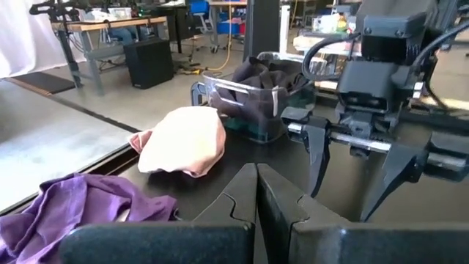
width of the pink towel - 13.7 centimetres
the pink towel depth from viewpoint - 35.7 centimetres
